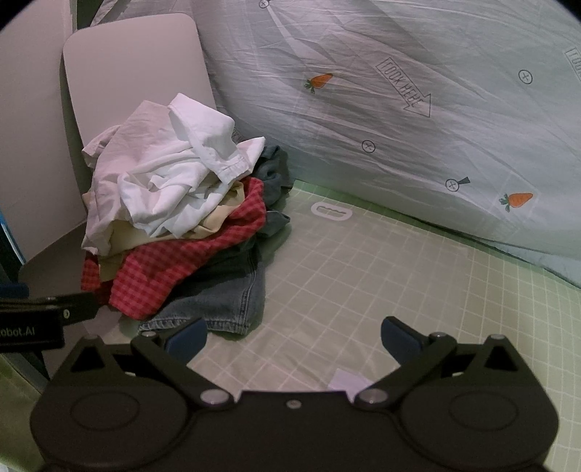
Tell me the distance between the camera and the smooth matt gridded mat located at <381, 276>.
The camera is separated from the smooth matt gridded mat located at <381, 276> by 43.7 cm.
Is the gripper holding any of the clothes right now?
No, the gripper isn't holding any of the clothes.
Tell me if the point at <451, 178> is farther away than the point at <190, 313>. (Y/N)
Y
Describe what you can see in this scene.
A heap of clothes and fabric, including white, tan, red checked and dark denim pieces, leans against a pale upright panel on the left. Beside it is a mostly bare, light surface with a grid pattern, backed by a whitish sheet printed with small drawings such as carrots. Dark gripper parts fill the bottom edge of the view.
Compare the point at <404, 306> with the point at <375, 120>: which one is closer to the camera?
For the point at <404, 306> versus the point at <375, 120>, closer to the camera is the point at <404, 306>.
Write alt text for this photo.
A crumpled pile of clothes sits at the edge of a pale gridded surface, with a dark gripper in the foreground and a printed white sheet behind.
